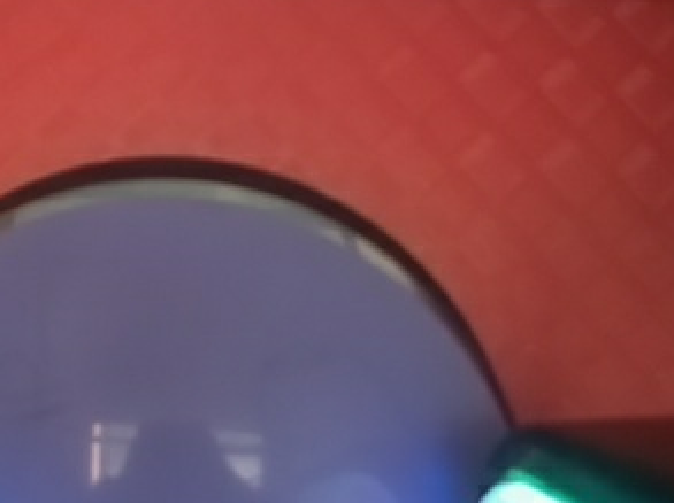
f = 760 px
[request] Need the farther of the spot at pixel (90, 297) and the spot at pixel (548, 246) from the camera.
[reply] the spot at pixel (548, 246)
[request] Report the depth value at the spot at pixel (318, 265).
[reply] 2.9 inches
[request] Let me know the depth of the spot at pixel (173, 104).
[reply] 4.0 inches
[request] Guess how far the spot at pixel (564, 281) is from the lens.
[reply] 4.4 inches
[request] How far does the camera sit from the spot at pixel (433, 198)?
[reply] 4.3 inches
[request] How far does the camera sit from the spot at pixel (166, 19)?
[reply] 4.1 inches
